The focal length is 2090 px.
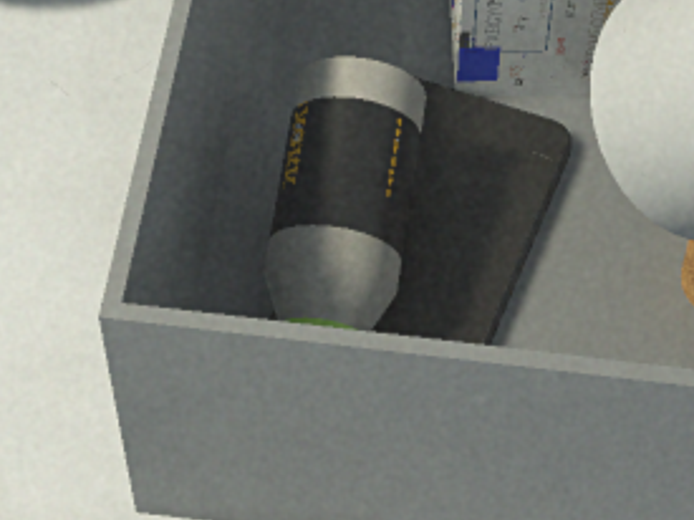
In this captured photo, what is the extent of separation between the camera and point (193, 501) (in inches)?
26.47

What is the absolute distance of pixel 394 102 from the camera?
2.300 feet

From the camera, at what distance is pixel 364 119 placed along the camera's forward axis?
0.694m

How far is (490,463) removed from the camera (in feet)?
2.049

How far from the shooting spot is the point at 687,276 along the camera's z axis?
0.721 metres

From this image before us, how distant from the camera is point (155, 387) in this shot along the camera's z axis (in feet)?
2.015
